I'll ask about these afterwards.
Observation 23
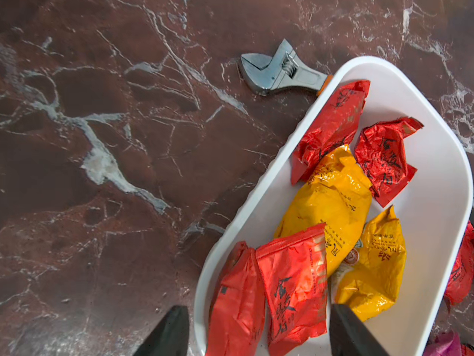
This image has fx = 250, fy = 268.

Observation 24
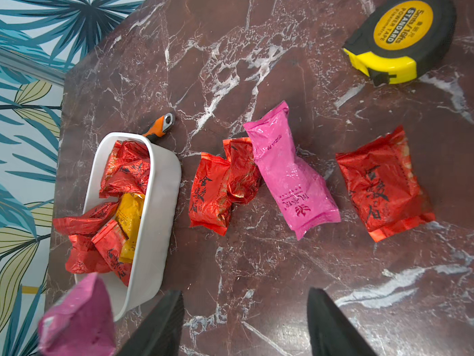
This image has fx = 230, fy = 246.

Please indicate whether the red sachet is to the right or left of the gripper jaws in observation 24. right
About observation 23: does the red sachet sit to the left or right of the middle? right
